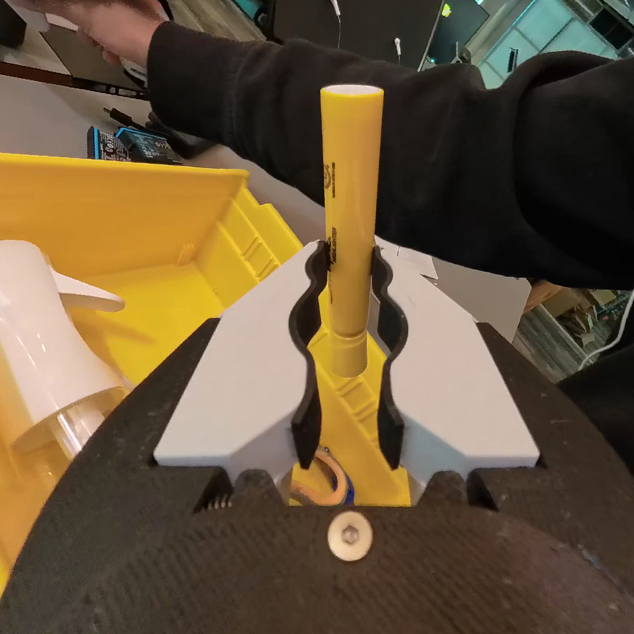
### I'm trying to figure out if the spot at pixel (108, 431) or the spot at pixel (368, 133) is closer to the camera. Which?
the spot at pixel (108, 431)

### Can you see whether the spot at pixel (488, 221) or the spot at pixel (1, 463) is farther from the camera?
the spot at pixel (488, 221)

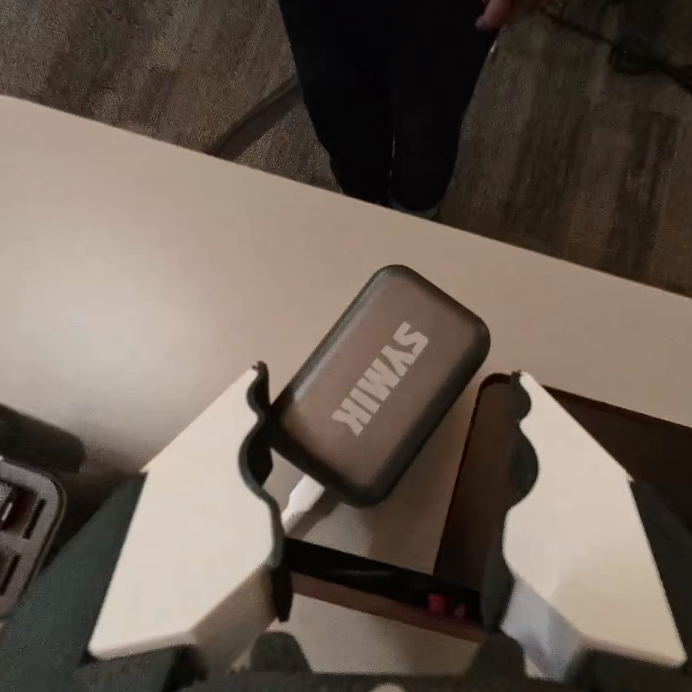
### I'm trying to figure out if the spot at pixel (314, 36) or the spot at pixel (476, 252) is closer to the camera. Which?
the spot at pixel (476, 252)

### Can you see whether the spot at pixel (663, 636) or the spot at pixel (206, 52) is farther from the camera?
the spot at pixel (206, 52)

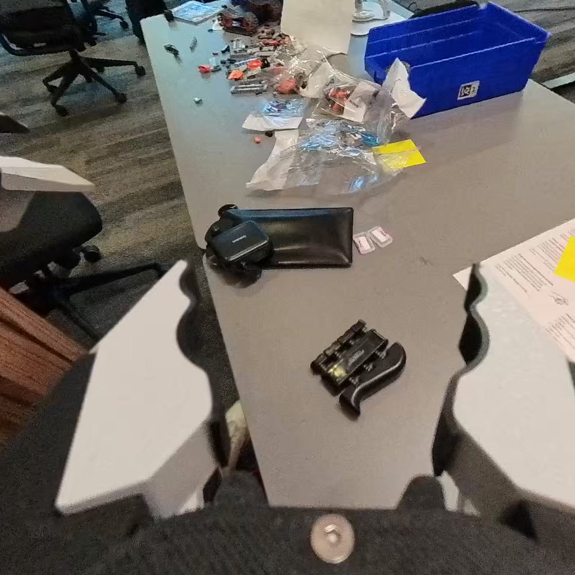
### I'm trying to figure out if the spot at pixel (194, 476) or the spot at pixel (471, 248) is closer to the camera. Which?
the spot at pixel (194, 476)

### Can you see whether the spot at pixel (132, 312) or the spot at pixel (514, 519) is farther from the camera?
the spot at pixel (132, 312)

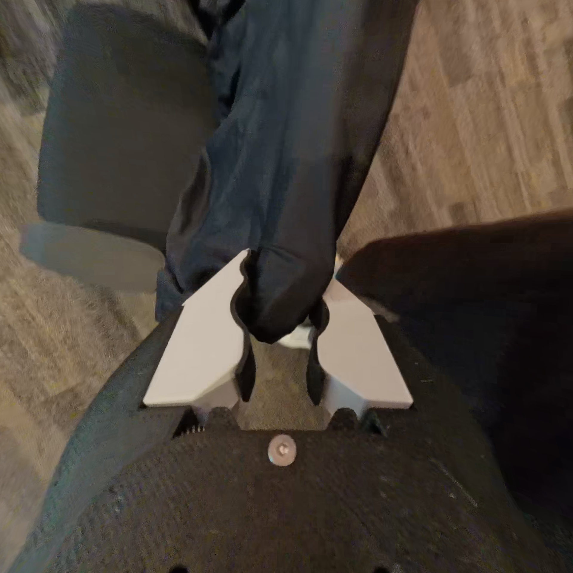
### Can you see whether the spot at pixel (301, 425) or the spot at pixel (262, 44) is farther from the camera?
the spot at pixel (301, 425)

